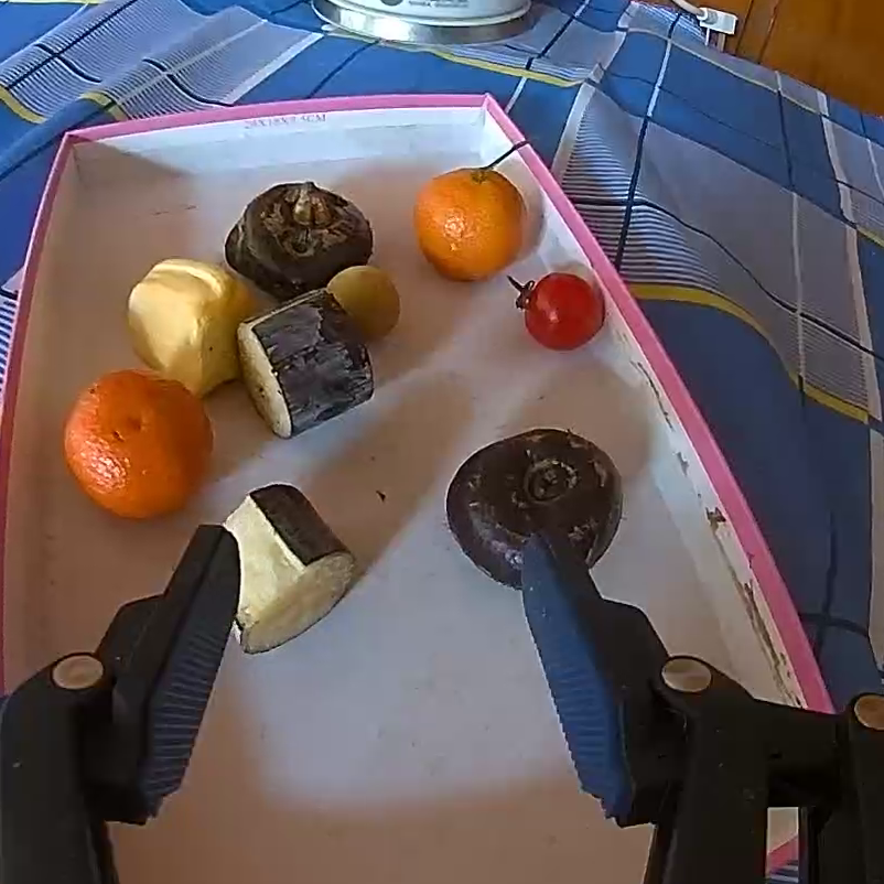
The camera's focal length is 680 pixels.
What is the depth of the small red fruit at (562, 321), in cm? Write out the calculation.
Actual span ≈ 2.5 cm
Opposite edges: (554, 274), (568, 348)
Span in pixels = sqrt((568 - 554)^2 + (348 - 274)^2) = 75 px
Distance from the camera = focal length * actual span / span in pixels = 680 * 2.5 / 75 = 22.7 cm
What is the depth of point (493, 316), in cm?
23.4
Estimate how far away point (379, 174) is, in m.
0.283
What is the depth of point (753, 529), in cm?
15.4
